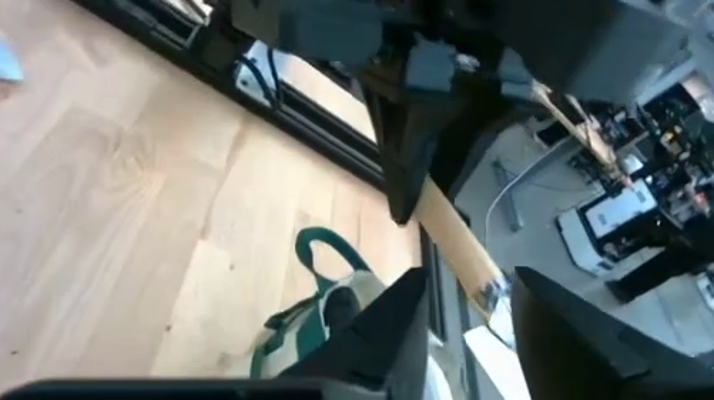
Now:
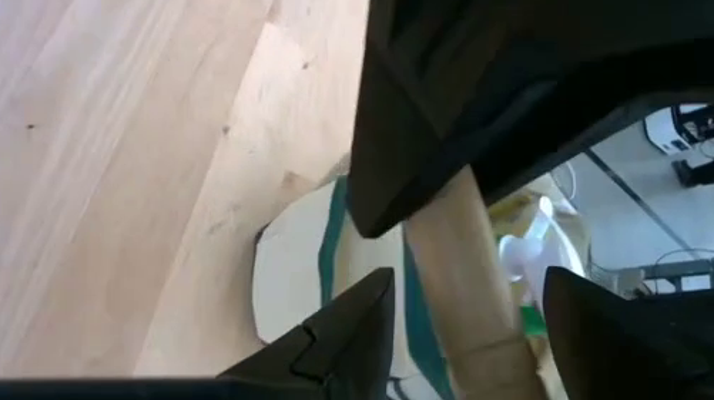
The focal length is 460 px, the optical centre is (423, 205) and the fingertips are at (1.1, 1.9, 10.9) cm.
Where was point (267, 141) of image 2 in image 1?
[203, 331]
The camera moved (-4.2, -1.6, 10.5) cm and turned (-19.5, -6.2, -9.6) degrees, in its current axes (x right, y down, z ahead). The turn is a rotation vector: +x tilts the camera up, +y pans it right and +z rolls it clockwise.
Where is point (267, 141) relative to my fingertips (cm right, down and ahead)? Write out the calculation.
In image 1: (203, 331)
Lens distortion: small
With the camera's turn undone = (203, 331) rotated by (19.5, 6.2, 9.6) degrees = (261, 138)
Shift in x = 261 - 267 = -6 px, too small to triangulate
Depth by eye ~ 30.7 cm
Right of the camera = (x - centre x) * depth / focal length = (267 - 423) * 30.7 / 460 = -10.4 cm
Down from the camera = (y - centre y) * depth / focal length = (141 - 205) * 30.7 / 460 = -4.3 cm
From the fingertips = (right, down, depth) - fingertips = (-10.4, -4.3, 30.7) - (1.1, 1.9, 10.9) = (-11.5, -6.2, 19.8) cm
Would closing now pinch that exact spot? no
